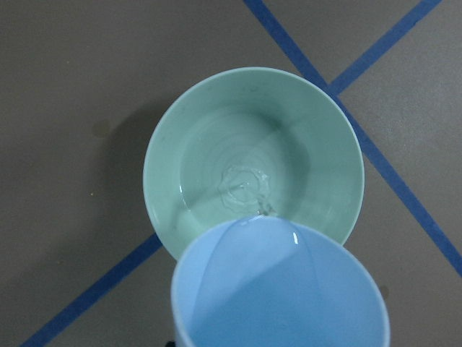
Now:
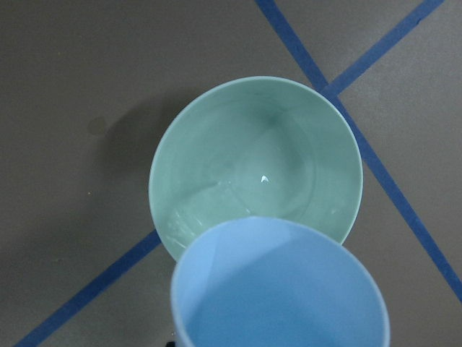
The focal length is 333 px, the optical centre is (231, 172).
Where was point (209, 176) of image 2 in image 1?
[210, 177]
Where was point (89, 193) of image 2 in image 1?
[92, 194]
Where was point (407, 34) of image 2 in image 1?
[405, 35]
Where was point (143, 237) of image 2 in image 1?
[144, 240]
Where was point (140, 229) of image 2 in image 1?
[141, 231]
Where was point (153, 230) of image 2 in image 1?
[153, 234]
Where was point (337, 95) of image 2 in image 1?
[337, 95]
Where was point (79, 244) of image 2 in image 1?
[81, 246]
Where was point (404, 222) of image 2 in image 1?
[420, 227]
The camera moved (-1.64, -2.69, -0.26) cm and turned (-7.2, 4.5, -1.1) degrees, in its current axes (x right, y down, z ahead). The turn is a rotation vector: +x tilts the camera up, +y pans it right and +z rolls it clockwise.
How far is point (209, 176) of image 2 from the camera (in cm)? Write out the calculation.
Match in image 1: (210, 177)
Lens distortion: small
With the camera's turn undone = (210, 177) rotated by (7.2, -4.5, 1.1) degrees = (184, 134)
Disparity in y = 134 − 176 = -42 px
Pixels from centre = 134 − 172 = -38 px
Depth = (focal length × move down − pixels from centre × move ahead) / disparity = (333 × (-2.69) − (-38) × (-0.26)) / (-42) = (-895.77 − 9.88) / (-42) = -905.65 / (-42) = 21.6 cm
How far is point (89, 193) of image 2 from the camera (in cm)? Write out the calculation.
Match in image 1: (92, 194)
Lens distortion: small
With the camera's turn undone = (92, 194) rotated by (7.2, -4.5, 1.1) degrees = (60, 149)
Disparity in y = 149 − 193 = -44 px
Pixels from centre = 149 − 172 = -23 px
Depth = (focal length × move down − pixels from centre × move ahead) / disparity = (333 × (-2.69) − (-23) × (-0.26)) / (-44) = (-895.77 − 5.98) / (-44) = -901.75 / (-44) = 20.5 cm
